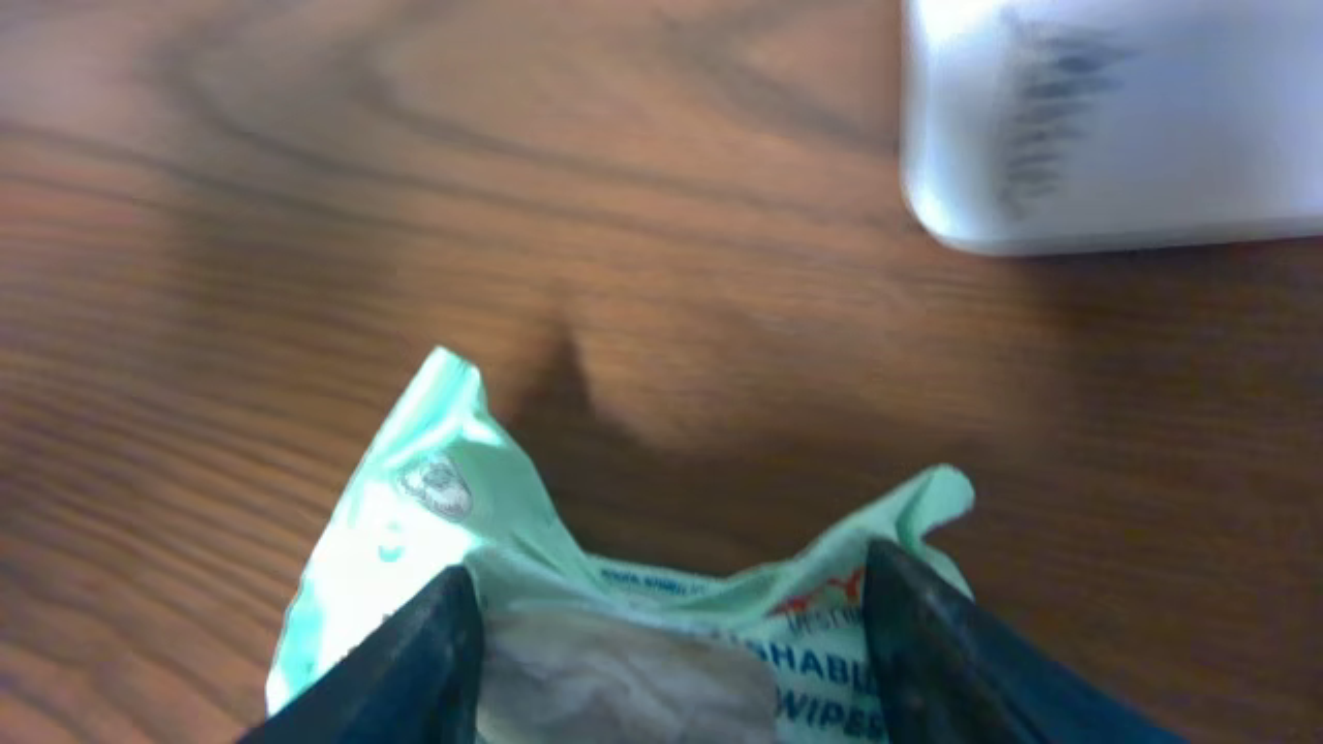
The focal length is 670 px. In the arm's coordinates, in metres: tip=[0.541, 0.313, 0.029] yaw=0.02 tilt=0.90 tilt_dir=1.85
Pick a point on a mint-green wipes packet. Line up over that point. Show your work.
Mint-green wipes packet: pixel (619, 608)
Spot straight below the gripper: (654, 615)
Gap right in the image ≈ -0.005 m
Gap up in the image ≈ 0.001 m
Image right, in the arm's axes = (cos(yaw), sin(yaw)) = (cos(0.02), sin(0.02)) = (1.000, 0.020)
Image up, in the arm's axes = (-sin(yaw), cos(yaw)) = (-0.020, 1.000)
Move = gap right × image right + gap up × image up = -0.005 × (1.000, 0.020) + 0.001 × (-0.020, 1.000) = (-0.005, 0.001) m
New position = tip + move = (0.541, 0.313) + (-0.005, 0.001) = (0.536, 0.314) m
Length of the move = √((-0.005)² + 0.001²) = 0.005 m
Lined up to begin with (within 0.02 m)? 0.005 < 0.02, so yes
